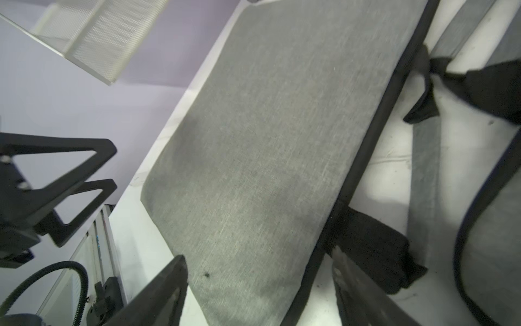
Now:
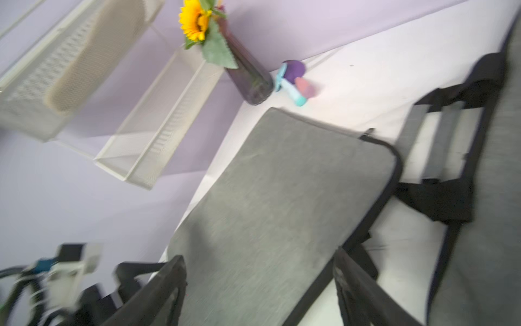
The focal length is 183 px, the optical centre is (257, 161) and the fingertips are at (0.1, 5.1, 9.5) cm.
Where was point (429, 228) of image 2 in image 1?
[485, 132]
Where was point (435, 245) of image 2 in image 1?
[490, 153]
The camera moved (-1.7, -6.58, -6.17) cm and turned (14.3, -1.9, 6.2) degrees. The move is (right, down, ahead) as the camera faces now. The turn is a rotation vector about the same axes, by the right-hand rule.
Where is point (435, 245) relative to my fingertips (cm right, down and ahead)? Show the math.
Match in image 1: (490, 153)
Lens distortion: small
Without the rotation = (490, 153) rotated by (-14.3, 1.9, -6.2) degrees = (507, 173)
Disparity in x = 507 − 435 = 72 px
Pixels from centre = 507 − 257 = 250 px
Depth = (focal length × move right − pixels from centre × move ahead) ÷ disparity = (183 × (-1.7) − 250 × (-6.17)) ÷ 72 = (-311.1 − (-1542.5)) ÷ 72 = 1231.4 ÷ 72 = 17.1 cm
Right of the camera ≈ 16.7 cm
Down from the camera ≈ 7.3 cm
From the fingertips = (right, down, depth) − fingertips = (16.7, 7.3, 17.1) − (0.1, 5.1, 9.5) = (16.6, 2.2, 7.6) cm
Would the fingertips close on that exact spot? no
